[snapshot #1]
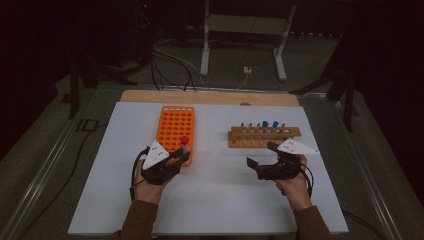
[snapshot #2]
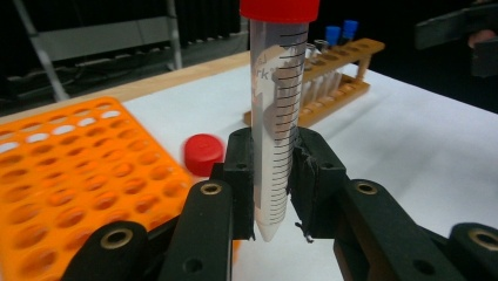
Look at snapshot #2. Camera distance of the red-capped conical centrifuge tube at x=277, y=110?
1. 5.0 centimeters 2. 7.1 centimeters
2. 7.1 centimeters
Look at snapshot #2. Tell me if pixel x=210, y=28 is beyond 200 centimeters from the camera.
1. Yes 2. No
1. Yes
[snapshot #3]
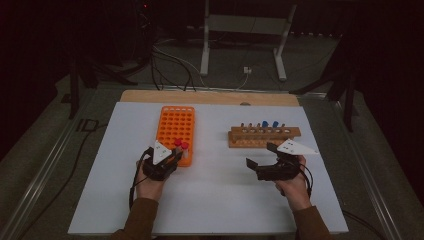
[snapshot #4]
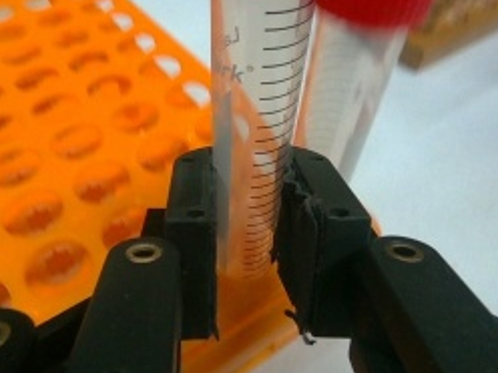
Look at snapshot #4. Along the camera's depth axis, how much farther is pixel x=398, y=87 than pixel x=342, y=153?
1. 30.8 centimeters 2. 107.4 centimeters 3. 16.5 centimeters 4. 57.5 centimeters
3. 16.5 centimeters
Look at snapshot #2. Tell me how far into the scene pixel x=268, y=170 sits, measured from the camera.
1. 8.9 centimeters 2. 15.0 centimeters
1. 8.9 centimeters
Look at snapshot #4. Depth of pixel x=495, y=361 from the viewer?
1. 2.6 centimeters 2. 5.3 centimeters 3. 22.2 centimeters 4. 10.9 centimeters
2. 5.3 centimeters
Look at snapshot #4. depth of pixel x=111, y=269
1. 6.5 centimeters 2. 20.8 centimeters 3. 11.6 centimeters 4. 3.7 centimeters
1. 6.5 centimeters
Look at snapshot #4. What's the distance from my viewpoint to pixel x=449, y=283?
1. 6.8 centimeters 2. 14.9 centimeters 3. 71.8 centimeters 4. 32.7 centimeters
1. 6.8 centimeters
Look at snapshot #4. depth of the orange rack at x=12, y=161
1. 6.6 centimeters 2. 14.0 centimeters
2. 14.0 centimeters
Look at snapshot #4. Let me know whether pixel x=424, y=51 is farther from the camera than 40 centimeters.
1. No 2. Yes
1. No
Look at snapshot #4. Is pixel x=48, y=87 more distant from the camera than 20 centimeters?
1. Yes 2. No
2. No
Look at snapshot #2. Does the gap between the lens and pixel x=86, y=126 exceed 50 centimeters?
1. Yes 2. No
2. No
